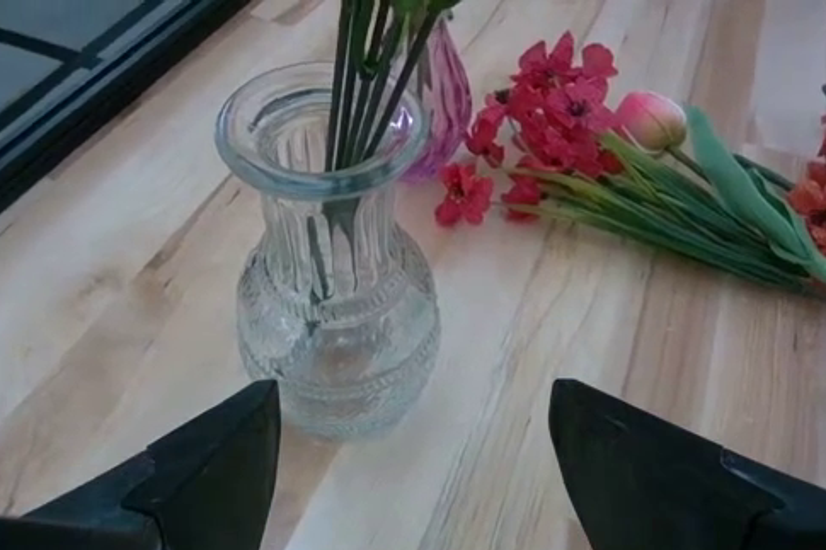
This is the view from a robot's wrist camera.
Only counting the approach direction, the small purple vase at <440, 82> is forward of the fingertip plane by 20 centimeters.
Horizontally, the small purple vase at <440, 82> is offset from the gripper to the right.
